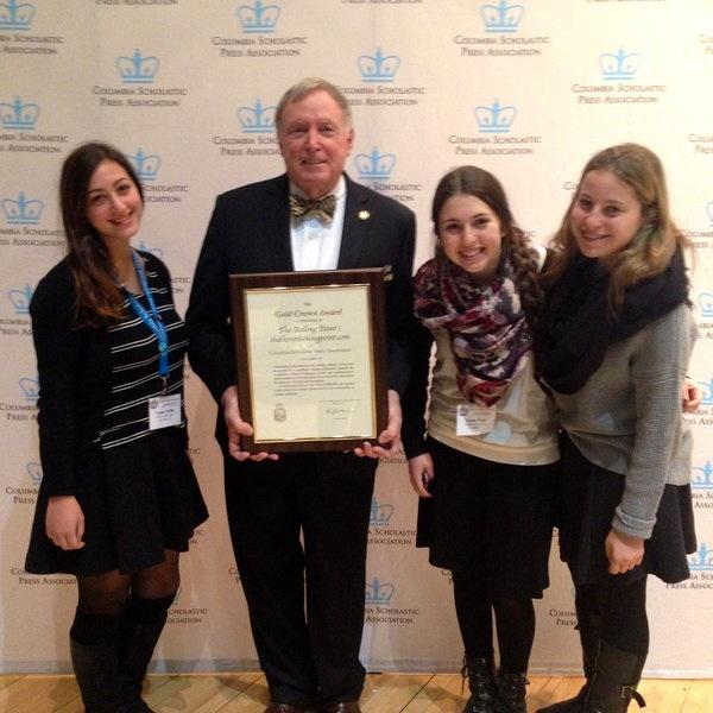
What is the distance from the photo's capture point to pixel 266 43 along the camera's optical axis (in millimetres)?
2365

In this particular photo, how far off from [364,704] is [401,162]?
187 cm

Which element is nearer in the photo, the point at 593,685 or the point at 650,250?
the point at 650,250

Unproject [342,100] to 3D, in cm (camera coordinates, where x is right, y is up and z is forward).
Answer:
(-4, 69, 192)

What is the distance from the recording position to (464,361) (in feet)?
6.06

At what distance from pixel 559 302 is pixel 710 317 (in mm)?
984

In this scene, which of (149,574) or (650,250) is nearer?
(650,250)

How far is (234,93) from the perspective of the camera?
2.40 meters

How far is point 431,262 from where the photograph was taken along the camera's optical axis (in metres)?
1.93

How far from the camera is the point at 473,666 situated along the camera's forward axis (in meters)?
2.15

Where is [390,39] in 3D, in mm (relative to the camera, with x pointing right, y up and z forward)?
(112, 1047, 2340)

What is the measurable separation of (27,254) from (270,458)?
1.26 meters

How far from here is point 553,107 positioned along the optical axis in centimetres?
236

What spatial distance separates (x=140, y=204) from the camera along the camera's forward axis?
190 cm

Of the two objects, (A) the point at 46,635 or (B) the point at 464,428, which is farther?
(A) the point at 46,635

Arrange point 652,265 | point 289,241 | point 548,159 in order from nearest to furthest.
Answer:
point 652,265 < point 289,241 < point 548,159

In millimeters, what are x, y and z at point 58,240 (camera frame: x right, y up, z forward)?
(-1058, 412, 2516)

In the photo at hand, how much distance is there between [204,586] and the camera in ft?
8.84

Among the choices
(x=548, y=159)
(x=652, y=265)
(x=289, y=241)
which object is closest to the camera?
(x=652, y=265)

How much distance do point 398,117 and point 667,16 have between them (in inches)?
36.0

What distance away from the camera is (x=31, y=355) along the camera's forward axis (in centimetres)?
257

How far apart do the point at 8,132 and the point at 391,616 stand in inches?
87.3

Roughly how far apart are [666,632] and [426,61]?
87.1 inches
